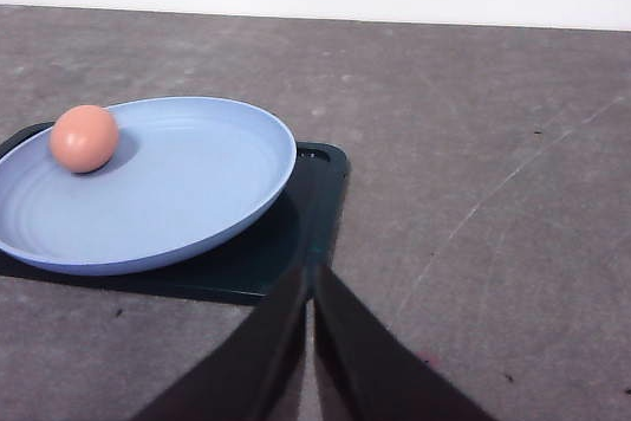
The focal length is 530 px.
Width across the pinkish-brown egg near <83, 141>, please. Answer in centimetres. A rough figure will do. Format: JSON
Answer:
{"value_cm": 4}
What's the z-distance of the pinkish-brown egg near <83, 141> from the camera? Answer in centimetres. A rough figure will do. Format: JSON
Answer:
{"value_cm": 36}
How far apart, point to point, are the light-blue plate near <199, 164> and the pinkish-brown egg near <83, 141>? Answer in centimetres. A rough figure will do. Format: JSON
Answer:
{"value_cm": 8}
